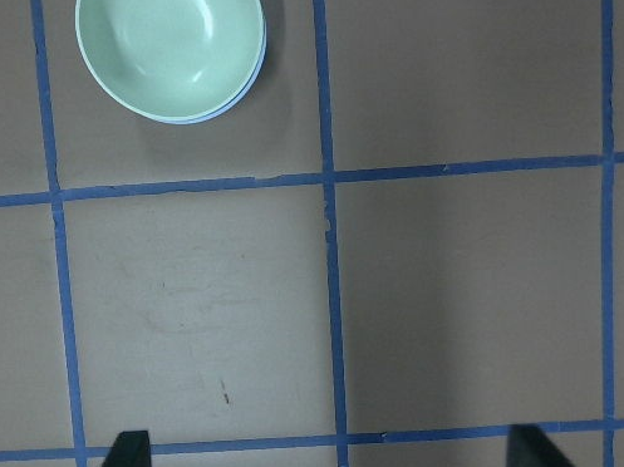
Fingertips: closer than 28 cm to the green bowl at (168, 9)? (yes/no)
no
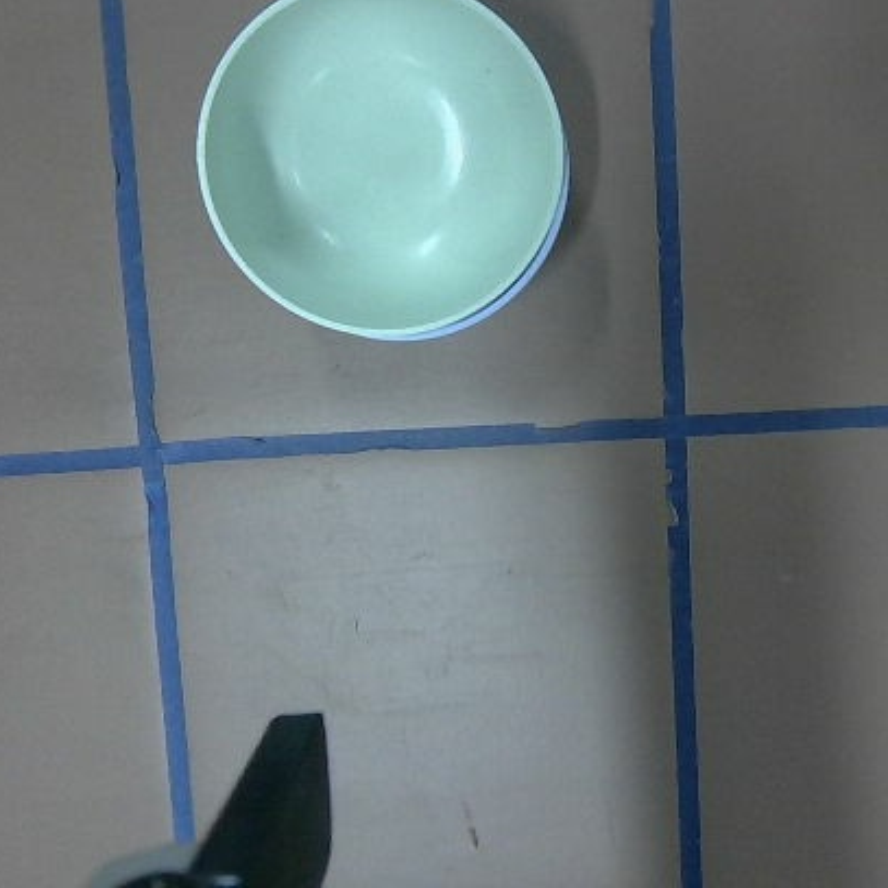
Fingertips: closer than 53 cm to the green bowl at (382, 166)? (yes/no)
yes
